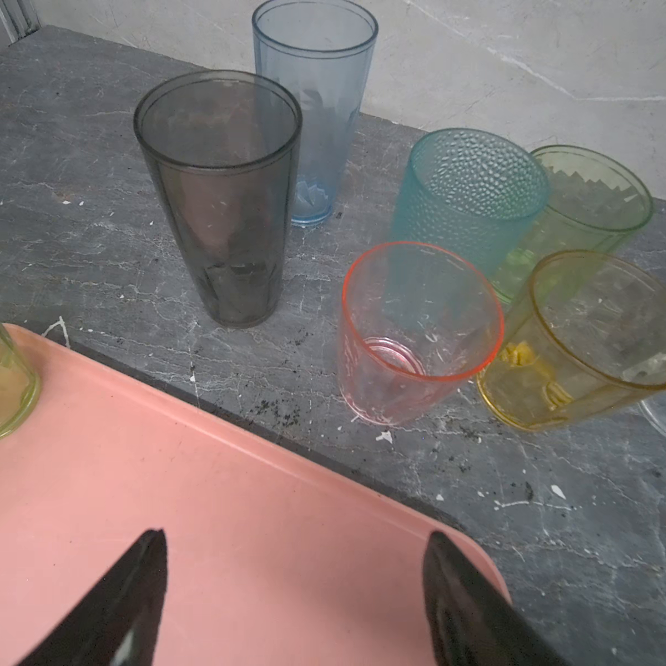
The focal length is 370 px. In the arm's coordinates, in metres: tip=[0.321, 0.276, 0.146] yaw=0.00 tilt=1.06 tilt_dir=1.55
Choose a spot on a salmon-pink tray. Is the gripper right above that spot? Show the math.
Salmon-pink tray: pixel (294, 560)
Where the gripper would land: (280, 575)
Offset right in the picture ≈ 0.007 m
Offset up in the picture ≈ 0.006 m
Picture right, in the arm's axes = (cos(yaw), sin(yaw)) = (cos(0.00), sin(0.00)) = (1.000, 0.000)
Picture up, in the arm's axes = (-sin(yaw), cos(yaw)) = (0.000, 1.000)
Move = offset right · picture right + offset up · picture up = 0.007 · (1.000, 0.000) + 0.006 · (0.000, 1.000) = (0.007, 0.006) m
Target = tip + move = (0.321, 0.276) + (0.007, 0.006) = (0.328, 0.282) m
Length of the move = √(0.007² + 0.006²) = 0.009 m
Lined up (within 0.02 m)? 0.009 < 0.02, so yes
